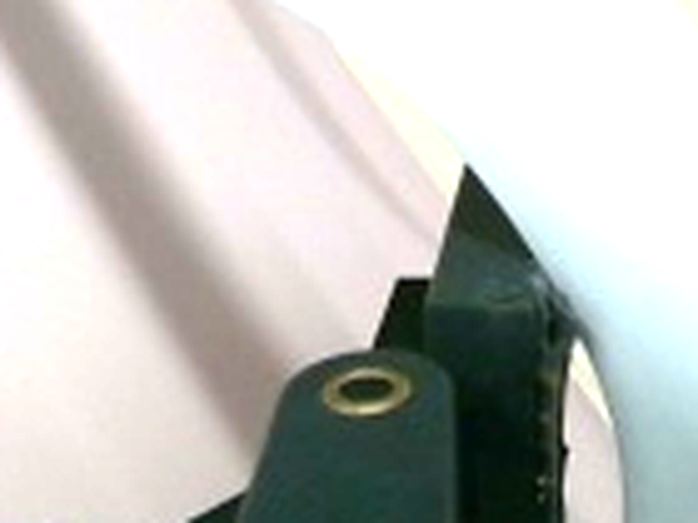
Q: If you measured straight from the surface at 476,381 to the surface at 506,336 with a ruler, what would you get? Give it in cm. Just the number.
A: 0.4
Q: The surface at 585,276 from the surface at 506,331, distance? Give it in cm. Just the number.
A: 0.7
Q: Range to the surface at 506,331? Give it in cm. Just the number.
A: 7.9
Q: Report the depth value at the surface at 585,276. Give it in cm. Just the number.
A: 8.0
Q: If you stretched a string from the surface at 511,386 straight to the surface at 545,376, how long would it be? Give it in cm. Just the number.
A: 0.3
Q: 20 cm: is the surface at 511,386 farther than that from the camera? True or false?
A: false
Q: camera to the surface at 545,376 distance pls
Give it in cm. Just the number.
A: 8.0
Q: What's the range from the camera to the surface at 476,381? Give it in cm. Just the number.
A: 8.0
